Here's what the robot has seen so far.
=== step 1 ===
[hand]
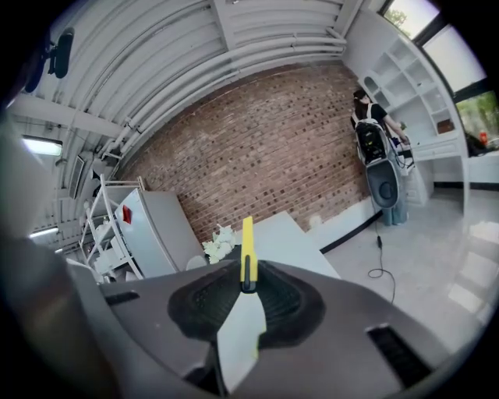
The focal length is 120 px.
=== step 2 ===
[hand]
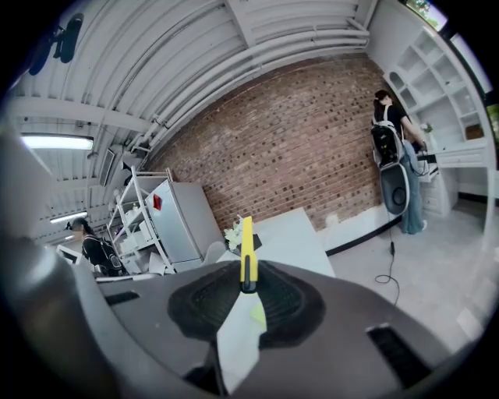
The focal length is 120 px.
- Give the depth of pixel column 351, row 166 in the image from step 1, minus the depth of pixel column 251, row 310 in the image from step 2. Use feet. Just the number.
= 2.9
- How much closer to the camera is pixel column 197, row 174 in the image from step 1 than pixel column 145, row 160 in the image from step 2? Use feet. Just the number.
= 1.2
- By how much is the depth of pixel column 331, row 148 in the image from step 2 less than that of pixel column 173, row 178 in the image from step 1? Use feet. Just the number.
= 0.8
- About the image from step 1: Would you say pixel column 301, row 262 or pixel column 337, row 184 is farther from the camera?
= pixel column 337, row 184
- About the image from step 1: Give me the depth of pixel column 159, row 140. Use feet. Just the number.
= 4.4
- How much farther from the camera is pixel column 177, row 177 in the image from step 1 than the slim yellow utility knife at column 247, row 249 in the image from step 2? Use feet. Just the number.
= 4.0
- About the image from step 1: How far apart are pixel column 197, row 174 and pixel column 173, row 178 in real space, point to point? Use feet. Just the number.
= 1.2
